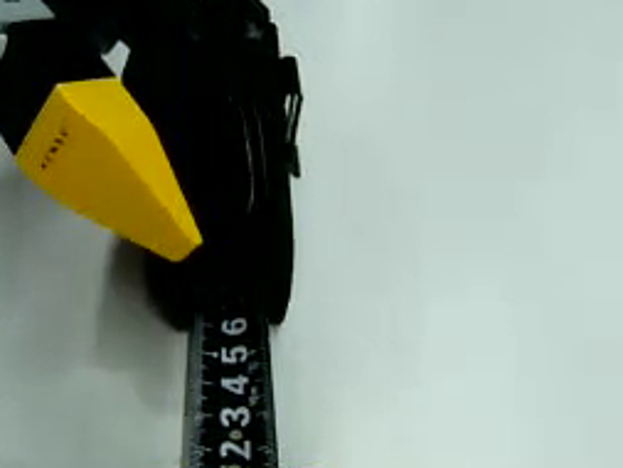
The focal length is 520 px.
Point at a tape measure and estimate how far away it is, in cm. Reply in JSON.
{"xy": [232, 437], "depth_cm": 12.6}
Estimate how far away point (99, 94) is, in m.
0.12
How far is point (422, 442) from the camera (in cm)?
13.0
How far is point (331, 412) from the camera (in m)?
0.14
